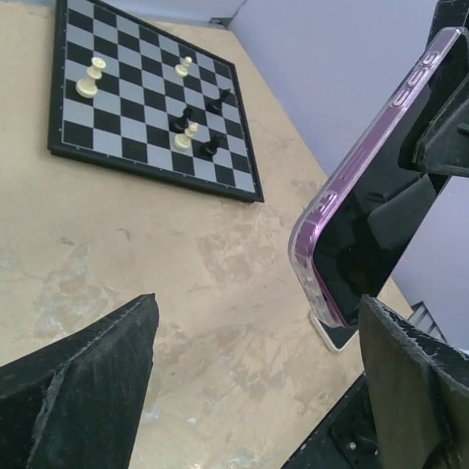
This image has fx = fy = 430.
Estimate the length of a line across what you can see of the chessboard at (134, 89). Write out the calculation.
Physical size ≈ 31.3 cm
Edge pixels: (53, 69), (246, 117)
Apparent size = sqrt((246 - 53)^2 + (117 - 69)^2) = 199 px
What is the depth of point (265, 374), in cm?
55.5
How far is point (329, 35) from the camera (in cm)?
82.7
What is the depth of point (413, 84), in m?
0.19
